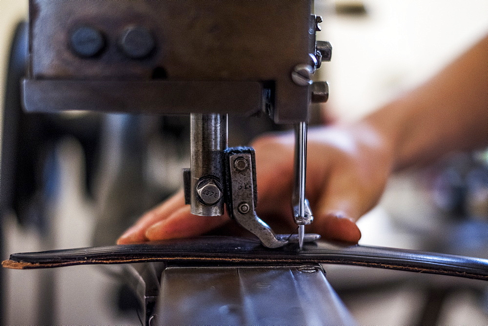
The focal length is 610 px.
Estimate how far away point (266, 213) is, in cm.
31.2
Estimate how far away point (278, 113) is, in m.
0.211
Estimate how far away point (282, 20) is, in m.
0.207
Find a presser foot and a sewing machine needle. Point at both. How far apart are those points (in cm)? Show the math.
Presser foot: at (249, 198), depth ~ 23.6 cm
Sewing machine needle: at (301, 176), depth ~ 23.6 cm
Difference in the image plane ~ 2.2 cm
Depth difference = 23.6 - 23.6 = 0.0 cm
Distance = sqrt(difference in the image plane**2 + depth difference**2) = sqrt(2.2**2 + 0.0**2) = 2.2 cm
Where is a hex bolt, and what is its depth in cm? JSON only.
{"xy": [137, 42], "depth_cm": 20.1}
